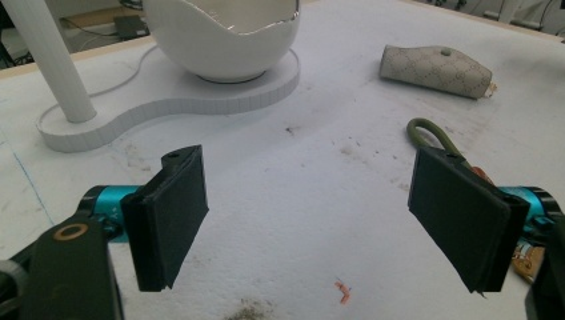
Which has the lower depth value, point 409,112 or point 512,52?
point 409,112
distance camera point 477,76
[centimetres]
29.0 centimetres
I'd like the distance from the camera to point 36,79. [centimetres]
28.8 centimetres
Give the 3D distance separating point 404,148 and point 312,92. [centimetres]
11.0 centimetres
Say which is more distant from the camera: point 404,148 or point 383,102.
point 383,102
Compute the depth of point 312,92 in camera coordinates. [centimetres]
29.8 centimetres
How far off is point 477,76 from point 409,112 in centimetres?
8.4 centimetres
